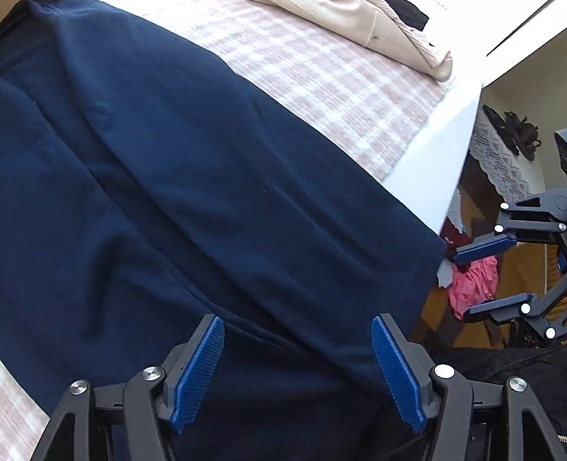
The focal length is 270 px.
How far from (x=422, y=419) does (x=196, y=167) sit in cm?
18.0

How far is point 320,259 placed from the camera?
7.10 inches

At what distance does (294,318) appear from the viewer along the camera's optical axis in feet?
0.52

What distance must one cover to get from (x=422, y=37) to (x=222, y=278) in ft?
1.64

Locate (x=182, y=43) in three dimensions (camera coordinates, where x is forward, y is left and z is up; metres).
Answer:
(0.205, 0.100, 0.182)

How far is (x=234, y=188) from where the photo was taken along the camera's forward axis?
0.18 m

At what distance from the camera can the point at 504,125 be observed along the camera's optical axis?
2.668 ft

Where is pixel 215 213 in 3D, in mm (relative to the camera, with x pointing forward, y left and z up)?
(167, 43, 11)

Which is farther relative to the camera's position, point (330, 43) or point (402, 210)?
point (330, 43)

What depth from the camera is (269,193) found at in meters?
0.18

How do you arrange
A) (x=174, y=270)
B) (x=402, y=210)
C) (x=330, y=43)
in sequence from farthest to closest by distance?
(x=330, y=43), (x=402, y=210), (x=174, y=270)

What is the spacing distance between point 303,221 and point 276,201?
0.075 feet

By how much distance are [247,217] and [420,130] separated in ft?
0.84

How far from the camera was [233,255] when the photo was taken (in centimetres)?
16.2

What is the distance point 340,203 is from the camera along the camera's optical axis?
202 millimetres

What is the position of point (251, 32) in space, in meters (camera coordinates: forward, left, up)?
(0.265, 0.042, 0.242)

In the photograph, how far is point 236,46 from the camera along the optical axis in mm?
247

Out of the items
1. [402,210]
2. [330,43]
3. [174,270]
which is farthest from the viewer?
[330,43]

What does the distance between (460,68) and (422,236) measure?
60.1 centimetres

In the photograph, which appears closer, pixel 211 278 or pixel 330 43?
pixel 211 278

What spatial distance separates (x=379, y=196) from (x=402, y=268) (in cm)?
6.2

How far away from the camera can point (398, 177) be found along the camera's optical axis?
24.8cm
